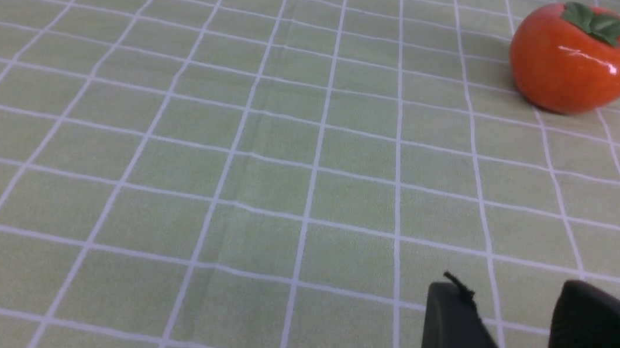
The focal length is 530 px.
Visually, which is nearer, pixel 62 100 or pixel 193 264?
pixel 193 264

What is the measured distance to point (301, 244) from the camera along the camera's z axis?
0.24 meters

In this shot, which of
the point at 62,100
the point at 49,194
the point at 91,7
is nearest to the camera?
the point at 49,194

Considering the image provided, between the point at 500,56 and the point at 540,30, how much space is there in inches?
2.64

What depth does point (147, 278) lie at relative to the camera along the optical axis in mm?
219

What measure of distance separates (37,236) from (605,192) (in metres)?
0.30

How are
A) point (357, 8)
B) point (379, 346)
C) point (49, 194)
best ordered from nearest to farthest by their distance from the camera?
point (379, 346), point (49, 194), point (357, 8)

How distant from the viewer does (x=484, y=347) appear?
8.9 cm

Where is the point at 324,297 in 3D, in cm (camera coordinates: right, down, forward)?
(0.6, 5.3, 22.6)

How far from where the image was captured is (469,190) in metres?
0.29

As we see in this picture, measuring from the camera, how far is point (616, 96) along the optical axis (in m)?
0.35

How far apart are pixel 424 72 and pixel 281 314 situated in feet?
0.74

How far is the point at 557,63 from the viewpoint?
33.3 cm

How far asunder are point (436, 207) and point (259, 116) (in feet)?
0.37

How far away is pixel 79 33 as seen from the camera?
13.38 inches

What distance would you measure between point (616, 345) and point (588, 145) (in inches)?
11.18

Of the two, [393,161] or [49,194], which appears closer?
[49,194]

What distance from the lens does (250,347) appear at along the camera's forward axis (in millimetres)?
204

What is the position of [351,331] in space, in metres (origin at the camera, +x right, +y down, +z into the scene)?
(0.017, 0.065, 0.217)

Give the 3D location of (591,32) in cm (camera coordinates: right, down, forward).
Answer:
(17.6, -8.8, 33.6)

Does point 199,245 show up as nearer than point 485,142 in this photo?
Yes

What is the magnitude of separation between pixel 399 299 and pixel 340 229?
0.04 m

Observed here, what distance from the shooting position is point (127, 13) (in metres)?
0.37
